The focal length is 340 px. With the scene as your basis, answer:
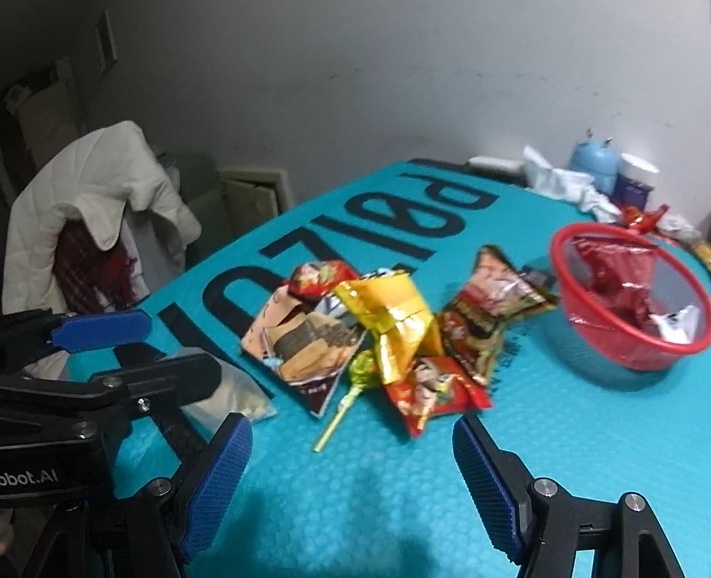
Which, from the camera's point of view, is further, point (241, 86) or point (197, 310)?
point (241, 86)

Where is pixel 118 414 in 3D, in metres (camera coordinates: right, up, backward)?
(-0.068, -0.034, -0.074)

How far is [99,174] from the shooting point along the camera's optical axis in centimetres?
55.3

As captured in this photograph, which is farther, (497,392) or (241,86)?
(241,86)

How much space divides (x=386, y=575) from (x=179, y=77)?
1.51 meters

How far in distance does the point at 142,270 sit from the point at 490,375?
29.43 inches

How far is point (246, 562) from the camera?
0.443ft

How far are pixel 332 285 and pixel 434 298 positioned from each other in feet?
0.30

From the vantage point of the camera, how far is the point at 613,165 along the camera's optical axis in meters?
0.39

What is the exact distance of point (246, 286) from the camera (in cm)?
34.1

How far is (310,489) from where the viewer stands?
0.17 m

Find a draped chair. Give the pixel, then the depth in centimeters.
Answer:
(103,217), 56.7 centimeters

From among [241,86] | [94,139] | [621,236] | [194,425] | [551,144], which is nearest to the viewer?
[194,425]

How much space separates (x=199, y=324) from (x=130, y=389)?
227mm

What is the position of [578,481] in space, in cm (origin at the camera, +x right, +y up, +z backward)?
(14.0, -11.4, -15.0)

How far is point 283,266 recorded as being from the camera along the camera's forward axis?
1.196ft

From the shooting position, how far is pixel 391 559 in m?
0.14

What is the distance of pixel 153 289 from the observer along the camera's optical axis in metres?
0.70
